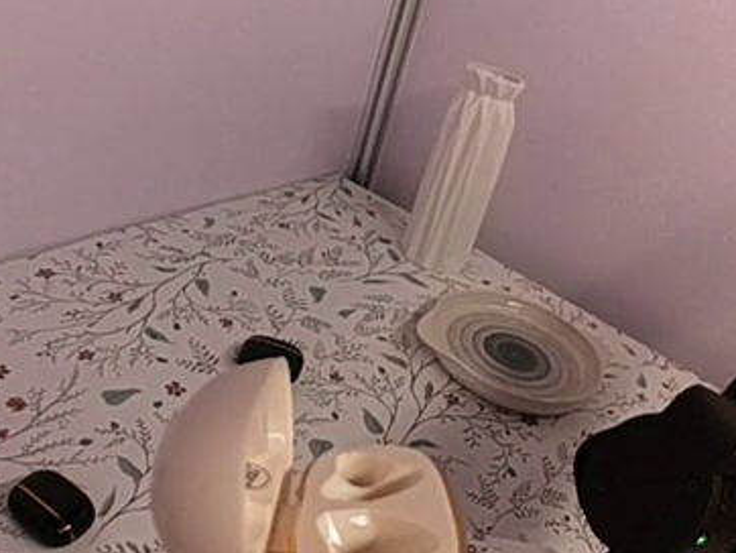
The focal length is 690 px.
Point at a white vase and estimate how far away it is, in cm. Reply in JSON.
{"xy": [466, 163], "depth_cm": 75.2}
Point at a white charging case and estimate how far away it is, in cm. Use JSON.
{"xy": [366, 535], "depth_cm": 8.0}
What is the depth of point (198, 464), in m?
0.074
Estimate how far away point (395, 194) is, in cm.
102.0
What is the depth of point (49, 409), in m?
0.466
